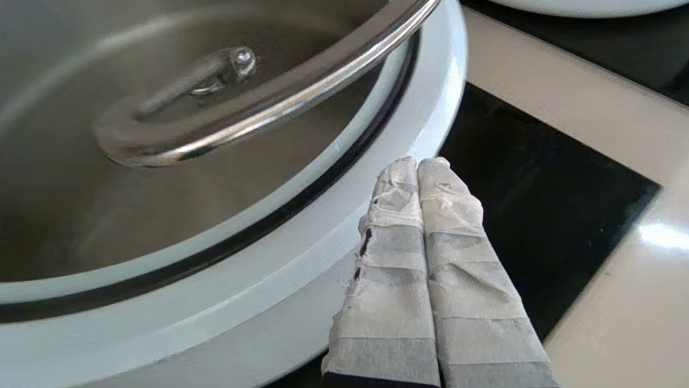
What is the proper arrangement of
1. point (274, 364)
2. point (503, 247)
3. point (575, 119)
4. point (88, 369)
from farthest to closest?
point (575, 119) > point (503, 247) > point (274, 364) > point (88, 369)

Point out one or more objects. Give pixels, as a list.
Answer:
- handle [263,93]

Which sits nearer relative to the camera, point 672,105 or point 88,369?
point 88,369

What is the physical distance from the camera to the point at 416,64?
0.203 m

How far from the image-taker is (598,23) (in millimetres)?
394

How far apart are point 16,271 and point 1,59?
0.144 metres

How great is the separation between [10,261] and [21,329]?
0.173m

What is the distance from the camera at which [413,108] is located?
187 millimetres

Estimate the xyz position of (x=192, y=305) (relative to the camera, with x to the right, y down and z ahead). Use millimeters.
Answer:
(-47, 35, 147)

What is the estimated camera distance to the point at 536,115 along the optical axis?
13.67 inches

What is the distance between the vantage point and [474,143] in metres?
0.340

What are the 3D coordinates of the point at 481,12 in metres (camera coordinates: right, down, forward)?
(0.129, -0.169, 0.426)

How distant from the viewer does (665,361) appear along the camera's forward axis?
0.231 m

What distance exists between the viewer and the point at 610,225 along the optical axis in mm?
285

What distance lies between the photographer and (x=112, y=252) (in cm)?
30.7

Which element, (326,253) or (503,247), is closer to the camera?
(326,253)

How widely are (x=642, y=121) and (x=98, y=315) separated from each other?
0.362 metres

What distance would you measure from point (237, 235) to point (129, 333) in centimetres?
4.4
